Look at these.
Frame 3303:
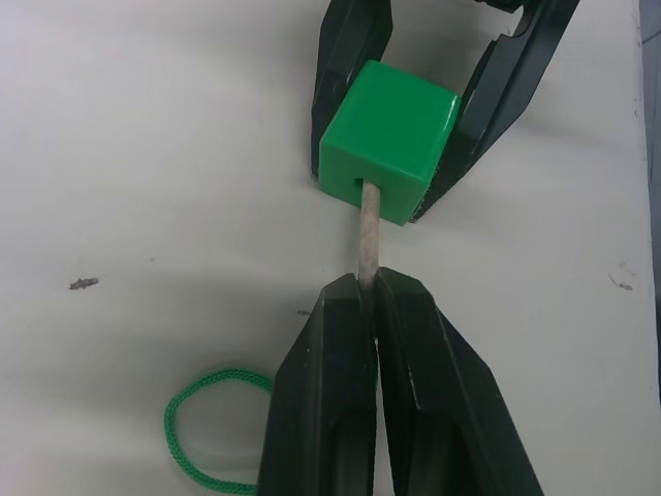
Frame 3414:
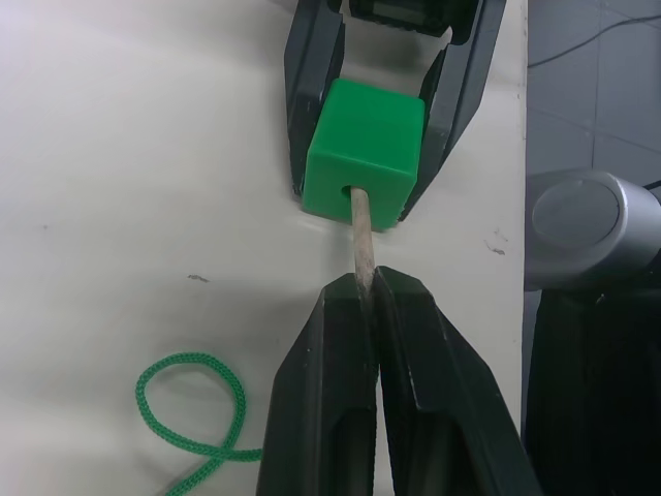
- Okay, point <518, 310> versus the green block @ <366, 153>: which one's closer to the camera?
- Closer: the green block @ <366, 153>
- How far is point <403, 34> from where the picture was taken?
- 16.4 centimeters.
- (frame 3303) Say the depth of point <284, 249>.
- Looks like 11.7 centimeters.
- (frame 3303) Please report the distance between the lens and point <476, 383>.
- I'd estimate 6.3 centimeters.
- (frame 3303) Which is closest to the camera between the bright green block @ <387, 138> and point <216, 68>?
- The nearer one is the bright green block @ <387, 138>.
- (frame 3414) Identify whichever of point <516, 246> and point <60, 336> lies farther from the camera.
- Farther: point <516, 246>
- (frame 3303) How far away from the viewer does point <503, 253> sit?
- Roughly 12.2 centimeters from the viewpoint.
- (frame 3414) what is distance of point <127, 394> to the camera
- About 10.6 centimeters from the camera.
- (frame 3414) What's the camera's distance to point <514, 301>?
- I'd estimate 13.2 centimeters.
